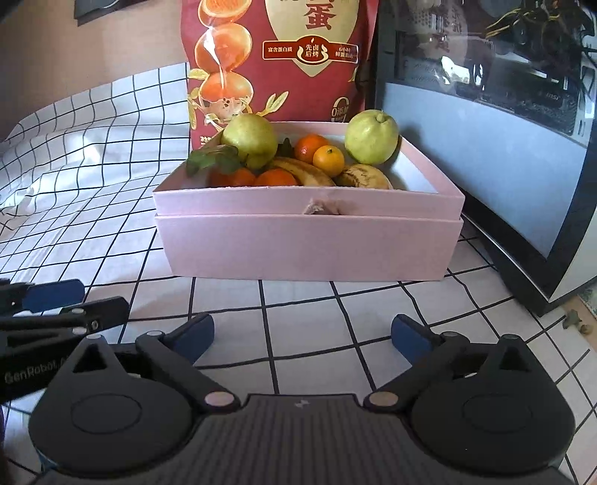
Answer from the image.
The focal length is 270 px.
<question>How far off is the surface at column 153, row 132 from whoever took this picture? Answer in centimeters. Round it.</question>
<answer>36 centimeters from the camera.</answer>
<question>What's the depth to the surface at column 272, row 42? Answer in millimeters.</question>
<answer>264 millimeters, roughly.</answer>
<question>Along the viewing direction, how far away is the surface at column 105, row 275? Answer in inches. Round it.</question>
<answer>Roughly 7 inches from the viewpoint.</answer>
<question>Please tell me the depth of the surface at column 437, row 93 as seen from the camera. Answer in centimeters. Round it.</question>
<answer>I'd estimate 23 centimeters.</answer>
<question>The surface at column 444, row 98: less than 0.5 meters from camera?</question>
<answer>yes</answer>
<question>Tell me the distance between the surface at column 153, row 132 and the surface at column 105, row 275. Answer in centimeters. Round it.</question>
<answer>Just about 28 centimeters.</answer>
